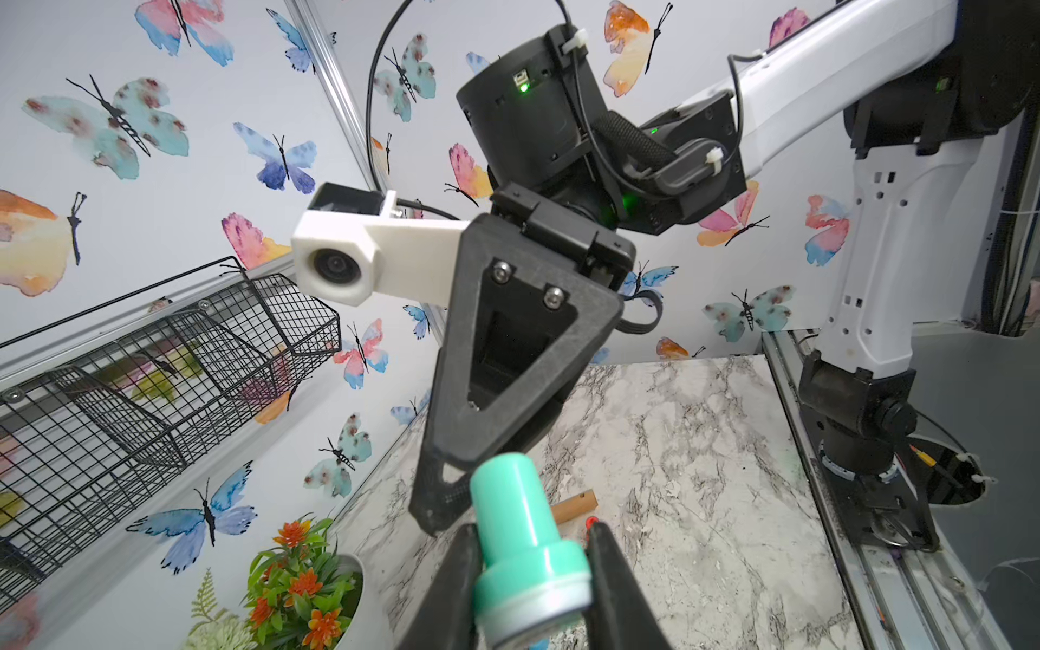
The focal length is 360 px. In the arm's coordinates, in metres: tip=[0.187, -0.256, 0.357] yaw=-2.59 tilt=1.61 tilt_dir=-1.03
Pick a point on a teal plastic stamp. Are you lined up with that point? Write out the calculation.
Teal plastic stamp: at (514, 506)
Spot straight below the gripper: (525, 537)
Error right in the picture ≈ 0.004 m
Error up in the picture ≈ -0.006 m, ignoring height (the point only appears above the landing spot because of the viewpoint)
Picture right, in the arm's axes = (cos(yaw), sin(yaw)) = (cos(-2.59), sin(-2.59)) = (-0.852, -0.524)
Picture up, in the arm's axes = (-sin(yaw), cos(yaw)) = (0.524, -0.852)
Move = error right · picture right + error up · picture up = 0.004 · (-0.852, -0.524) + (-0.006) · (0.524, -0.852) = (-0.007, 0.003) m
Goal = tip + move = (0.187, -0.256) + (-0.007, 0.003) = (0.180, -0.253) m
Length of the move = √((-0.007)² + 0.003²) = 0.008 m
Lined up (within 0.02 m)? 0.008 < 0.02, so yes
